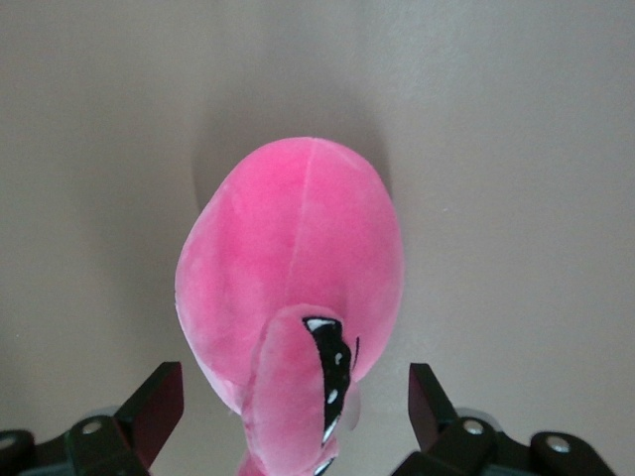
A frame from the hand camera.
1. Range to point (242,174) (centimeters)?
21.1 cm
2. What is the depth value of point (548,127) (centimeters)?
25.4 cm
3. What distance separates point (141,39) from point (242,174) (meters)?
0.146 m
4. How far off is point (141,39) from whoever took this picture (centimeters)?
26.8 cm
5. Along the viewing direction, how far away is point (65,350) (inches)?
14.9 in
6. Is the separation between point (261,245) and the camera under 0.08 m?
No
